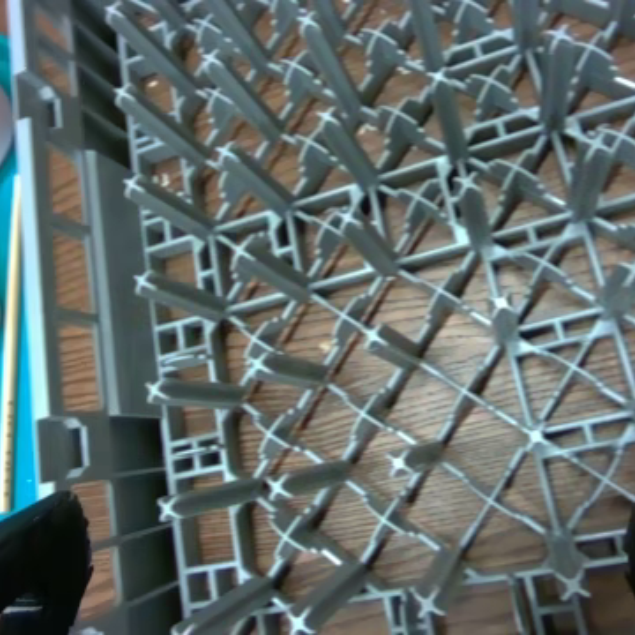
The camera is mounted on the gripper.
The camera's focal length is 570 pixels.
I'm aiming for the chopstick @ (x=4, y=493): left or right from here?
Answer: left
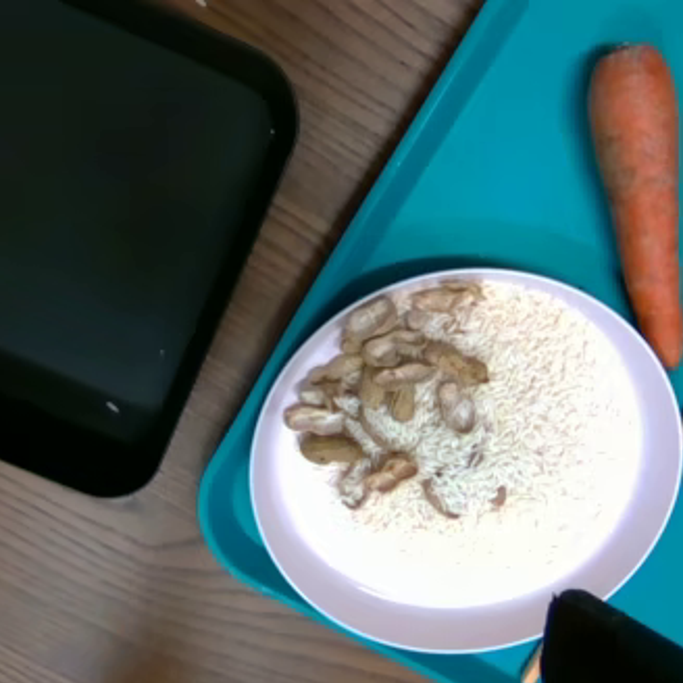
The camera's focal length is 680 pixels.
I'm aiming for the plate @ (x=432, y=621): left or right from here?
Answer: right
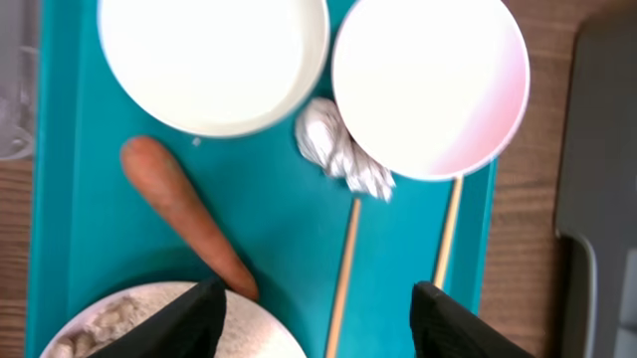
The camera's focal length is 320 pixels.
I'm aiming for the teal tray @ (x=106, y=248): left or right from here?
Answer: left
